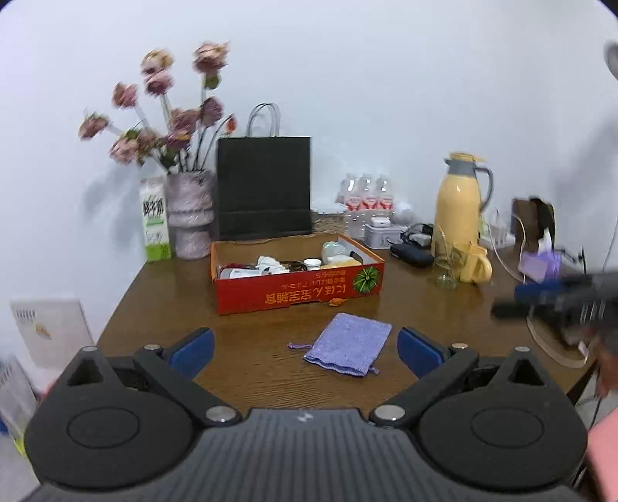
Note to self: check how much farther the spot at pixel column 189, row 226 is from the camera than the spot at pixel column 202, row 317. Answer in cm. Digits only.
23.4

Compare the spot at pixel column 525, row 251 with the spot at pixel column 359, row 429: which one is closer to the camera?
spot at pixel column 359, row 429

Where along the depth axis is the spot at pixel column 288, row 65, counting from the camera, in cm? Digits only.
73.7

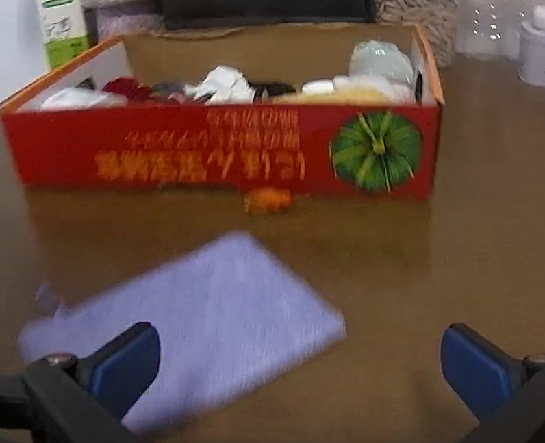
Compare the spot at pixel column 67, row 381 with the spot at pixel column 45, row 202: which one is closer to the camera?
spot at pixel column 67, row 381

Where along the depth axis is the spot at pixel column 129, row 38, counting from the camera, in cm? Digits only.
53.1

